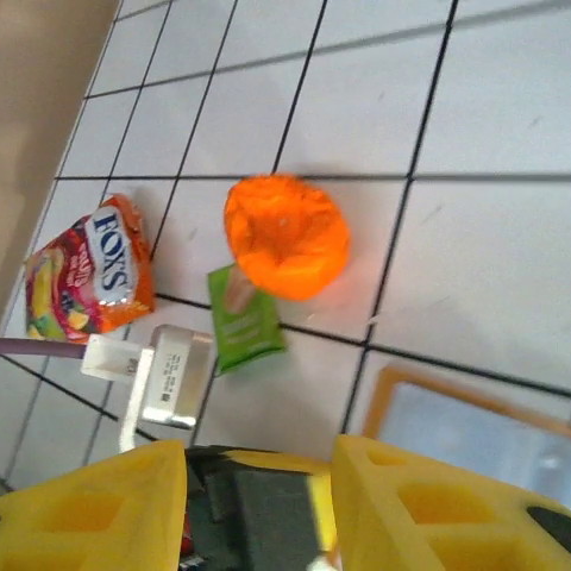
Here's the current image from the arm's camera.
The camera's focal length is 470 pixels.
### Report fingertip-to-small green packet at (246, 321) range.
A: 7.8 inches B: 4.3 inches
A

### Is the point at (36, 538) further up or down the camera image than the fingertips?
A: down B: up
A

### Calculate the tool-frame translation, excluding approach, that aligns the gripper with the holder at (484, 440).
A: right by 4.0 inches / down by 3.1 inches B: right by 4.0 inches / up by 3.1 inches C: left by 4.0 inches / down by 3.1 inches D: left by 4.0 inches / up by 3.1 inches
A

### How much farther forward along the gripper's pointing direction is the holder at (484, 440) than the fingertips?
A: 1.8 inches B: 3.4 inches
B

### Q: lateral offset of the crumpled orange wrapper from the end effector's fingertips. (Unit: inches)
right by 0.8 inches

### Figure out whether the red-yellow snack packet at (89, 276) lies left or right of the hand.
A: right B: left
B

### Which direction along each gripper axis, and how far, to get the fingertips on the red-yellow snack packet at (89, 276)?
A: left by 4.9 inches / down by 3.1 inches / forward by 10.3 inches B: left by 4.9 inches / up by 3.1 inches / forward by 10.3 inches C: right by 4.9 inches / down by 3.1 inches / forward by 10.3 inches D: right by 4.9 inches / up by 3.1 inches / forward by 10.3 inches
A

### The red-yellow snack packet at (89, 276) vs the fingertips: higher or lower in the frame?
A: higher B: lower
A

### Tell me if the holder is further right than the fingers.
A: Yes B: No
A

